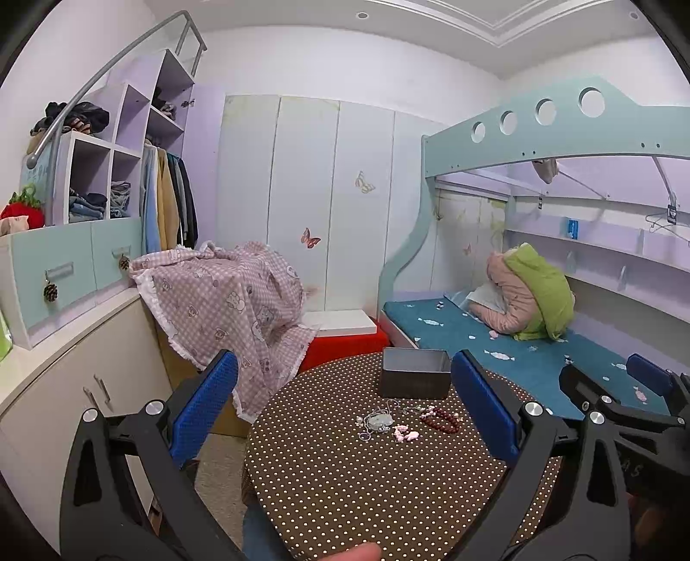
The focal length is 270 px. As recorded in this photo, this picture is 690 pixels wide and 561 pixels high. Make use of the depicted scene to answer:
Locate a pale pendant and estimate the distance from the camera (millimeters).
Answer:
(379,422), 406 millimeters

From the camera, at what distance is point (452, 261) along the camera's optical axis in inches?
76.62

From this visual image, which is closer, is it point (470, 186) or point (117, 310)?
point (117, 310)

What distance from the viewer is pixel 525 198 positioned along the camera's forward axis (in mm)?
1782

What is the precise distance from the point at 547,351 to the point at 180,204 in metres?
2.175

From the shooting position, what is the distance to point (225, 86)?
130.3 centimetres

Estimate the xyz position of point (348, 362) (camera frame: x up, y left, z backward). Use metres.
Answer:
(-0.204, -0.009, -0.618)

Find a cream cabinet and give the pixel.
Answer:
(64, 388)

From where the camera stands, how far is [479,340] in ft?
4.323

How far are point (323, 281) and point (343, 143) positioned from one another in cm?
93.1

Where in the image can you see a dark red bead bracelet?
(440, 421)

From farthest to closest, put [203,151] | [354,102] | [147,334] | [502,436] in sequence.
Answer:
[354,102], [203,151], [147,334], [502,436]

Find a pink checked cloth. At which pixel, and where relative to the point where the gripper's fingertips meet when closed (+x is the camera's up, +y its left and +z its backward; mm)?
(224, 293), offset (-22, 441, -769)

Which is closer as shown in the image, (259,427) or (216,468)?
(259,427)

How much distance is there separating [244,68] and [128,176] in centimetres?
112.2

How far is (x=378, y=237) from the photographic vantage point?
178.7 cm

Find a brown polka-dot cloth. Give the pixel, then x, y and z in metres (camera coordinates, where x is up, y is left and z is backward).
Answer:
[367,496], at (-0.289, -0.029, -0.262)

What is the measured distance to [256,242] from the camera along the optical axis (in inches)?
62.15

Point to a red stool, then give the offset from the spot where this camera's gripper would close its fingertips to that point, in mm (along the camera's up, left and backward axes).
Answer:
(345,345), offset (-356, -1, -1387)

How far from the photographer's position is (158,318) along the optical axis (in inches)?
33.31

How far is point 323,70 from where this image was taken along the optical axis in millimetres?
1431

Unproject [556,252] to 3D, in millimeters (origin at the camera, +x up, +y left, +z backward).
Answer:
(183, -1527, -1458)

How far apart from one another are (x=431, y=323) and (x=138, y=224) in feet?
5.461
